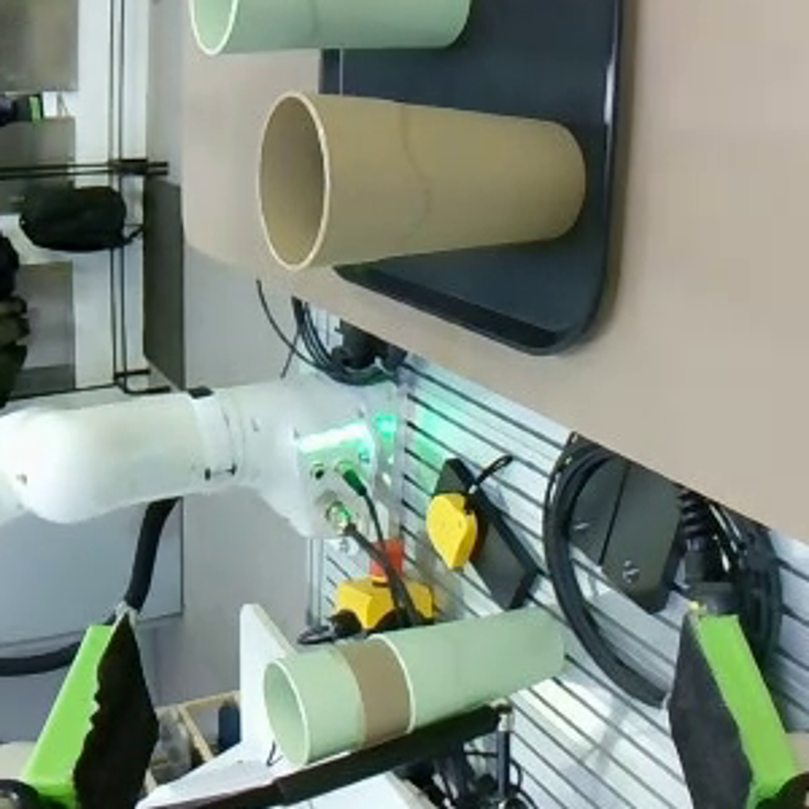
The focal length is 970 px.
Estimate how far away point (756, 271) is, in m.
0.414
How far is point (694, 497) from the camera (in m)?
0.626
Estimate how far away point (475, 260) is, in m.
0.604
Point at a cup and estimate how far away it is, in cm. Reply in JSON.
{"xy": [368, 182], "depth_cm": 43.1}
